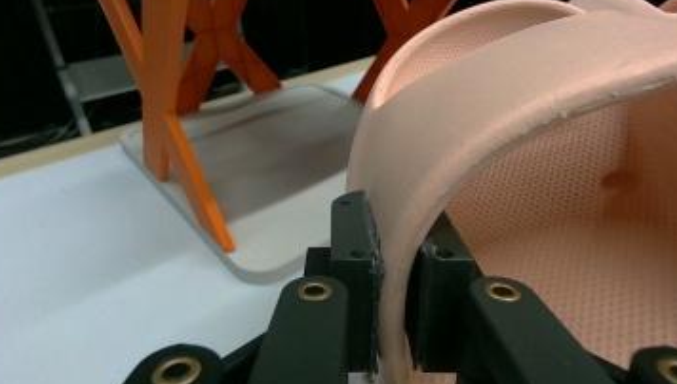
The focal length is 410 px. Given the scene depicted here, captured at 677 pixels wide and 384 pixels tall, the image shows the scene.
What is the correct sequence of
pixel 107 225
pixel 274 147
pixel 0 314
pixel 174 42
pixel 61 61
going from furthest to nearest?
pixel 61 61 → pixel 274 147 → pixel 107 225 → pixel 0 314 → pixel 174 42

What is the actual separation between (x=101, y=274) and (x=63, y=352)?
0.056m

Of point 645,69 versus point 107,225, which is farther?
point 107,225

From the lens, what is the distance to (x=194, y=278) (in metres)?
0.257

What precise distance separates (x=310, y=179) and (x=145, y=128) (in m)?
0.127

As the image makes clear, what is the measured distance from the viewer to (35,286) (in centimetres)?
25.2

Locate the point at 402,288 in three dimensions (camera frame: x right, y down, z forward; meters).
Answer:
(0.012, 0.019, 0.079)

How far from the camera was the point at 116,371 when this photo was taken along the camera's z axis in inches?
8.08

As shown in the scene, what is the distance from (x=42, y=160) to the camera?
426 millimetres

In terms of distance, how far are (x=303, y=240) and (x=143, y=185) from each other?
0.160 meters

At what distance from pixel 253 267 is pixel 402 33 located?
0.828 ft

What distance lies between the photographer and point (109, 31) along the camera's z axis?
5.936 feet

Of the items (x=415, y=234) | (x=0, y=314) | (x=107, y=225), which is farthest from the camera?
(x=107, y=225)

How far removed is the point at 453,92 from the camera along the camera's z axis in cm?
8.9

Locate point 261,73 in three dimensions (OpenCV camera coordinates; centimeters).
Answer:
(-8.8, -13.6, 47.8)

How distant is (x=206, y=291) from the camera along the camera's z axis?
0.248 meters

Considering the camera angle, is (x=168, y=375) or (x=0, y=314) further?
(x=0, y=314)

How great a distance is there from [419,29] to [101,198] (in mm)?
301

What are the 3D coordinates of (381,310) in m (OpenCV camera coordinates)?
(0.008, 0.023, 0.080)

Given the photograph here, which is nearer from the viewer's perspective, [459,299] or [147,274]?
[459,299]

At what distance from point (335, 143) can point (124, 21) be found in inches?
7.64

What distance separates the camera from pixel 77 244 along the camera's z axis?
28.4 cm

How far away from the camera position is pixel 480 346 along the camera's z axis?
0.066m
